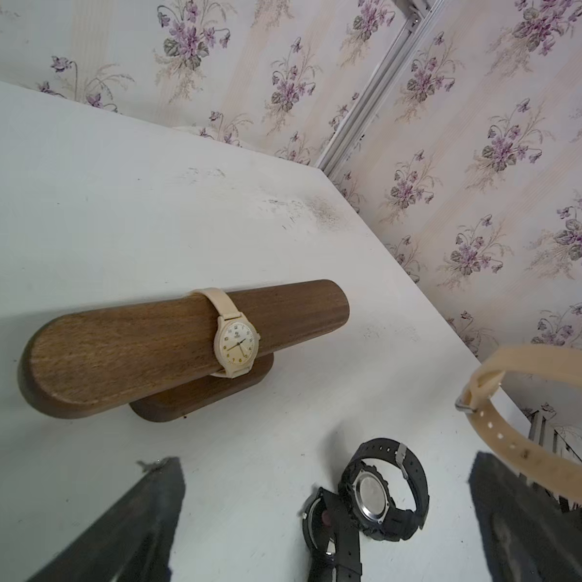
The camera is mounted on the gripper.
### Which is farther out, the mounted watch located at (236, 342) or the stand located at (122, 347)?
The mounted watch

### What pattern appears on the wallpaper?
The wallpaper bears a pattern of purple flowers over a pale, softly striped background.

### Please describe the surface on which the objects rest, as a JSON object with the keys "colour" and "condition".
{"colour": "white", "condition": "scuffed, with some dark marks"}

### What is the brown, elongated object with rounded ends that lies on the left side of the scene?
A wooden watch display stand

